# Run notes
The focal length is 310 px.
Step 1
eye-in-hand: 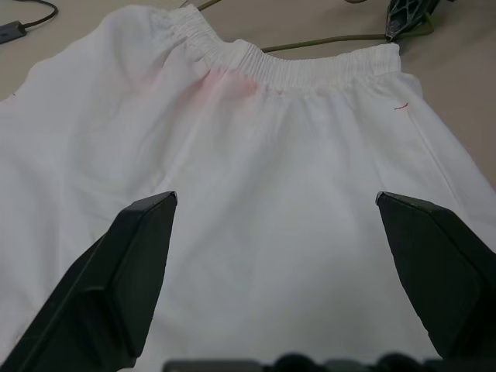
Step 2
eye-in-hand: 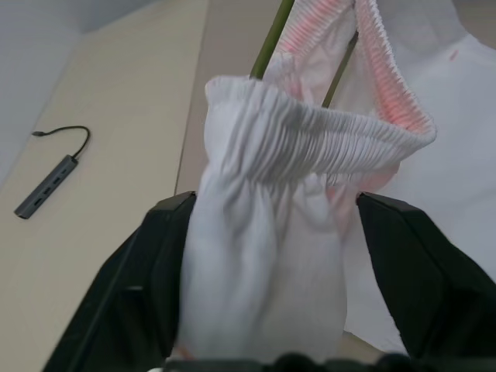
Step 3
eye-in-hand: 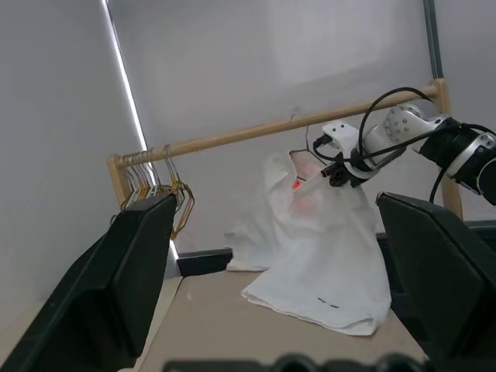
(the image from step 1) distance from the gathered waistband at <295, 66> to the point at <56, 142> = 21.2 centimetres
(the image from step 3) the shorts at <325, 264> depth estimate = 60.2 centimetres
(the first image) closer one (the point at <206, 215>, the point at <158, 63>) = the point at <206, 215>
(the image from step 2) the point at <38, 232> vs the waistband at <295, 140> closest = the waistband at <295, 140>
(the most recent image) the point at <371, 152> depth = 46.0 centimetres
